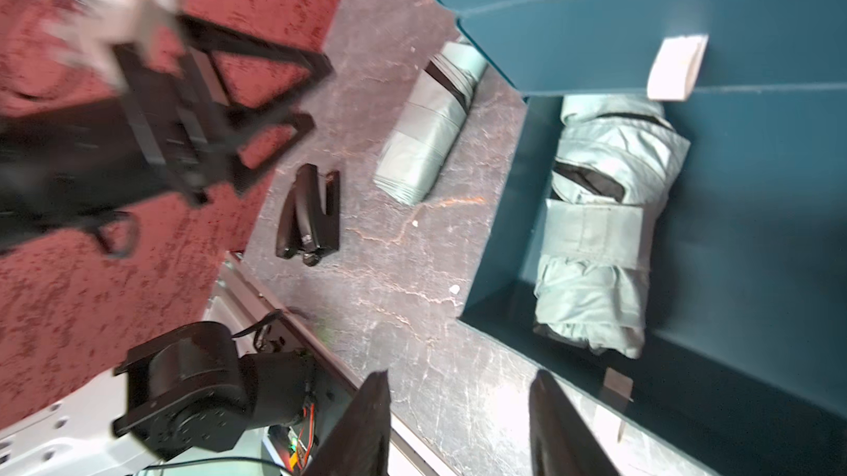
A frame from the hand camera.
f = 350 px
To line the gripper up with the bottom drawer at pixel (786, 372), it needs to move 16.5 cm to the right.
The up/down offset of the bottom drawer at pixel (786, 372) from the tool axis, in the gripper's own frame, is 6.6 cm down.
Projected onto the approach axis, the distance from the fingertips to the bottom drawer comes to 5.9 cm.
